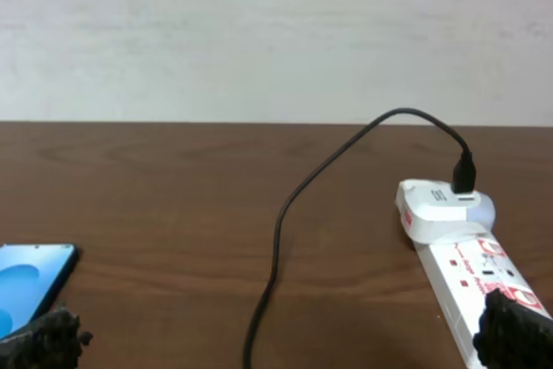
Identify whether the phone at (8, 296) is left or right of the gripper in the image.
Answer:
Hmm, left.
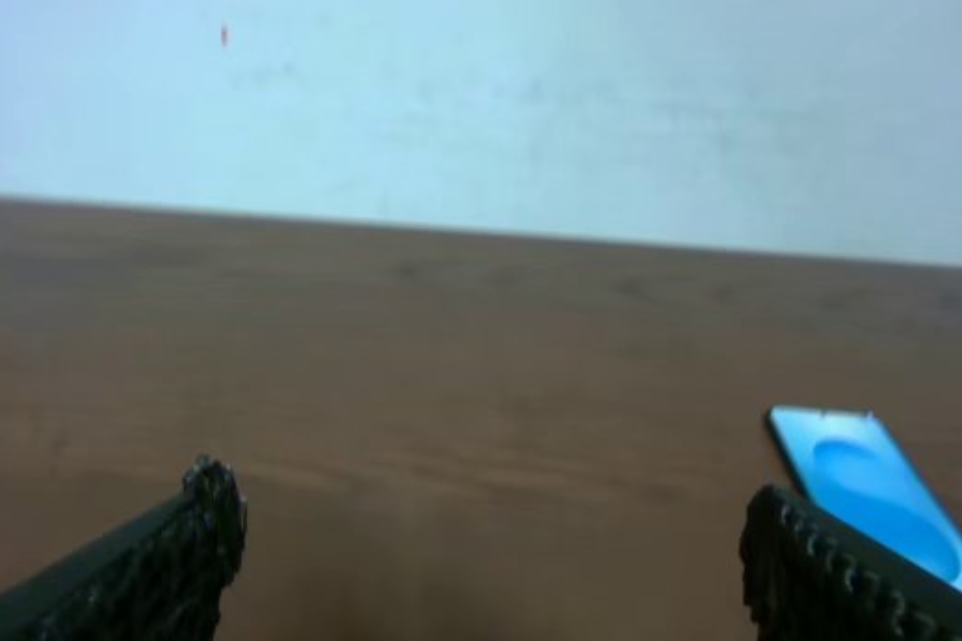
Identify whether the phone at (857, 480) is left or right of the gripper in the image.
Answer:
Hmm, right.
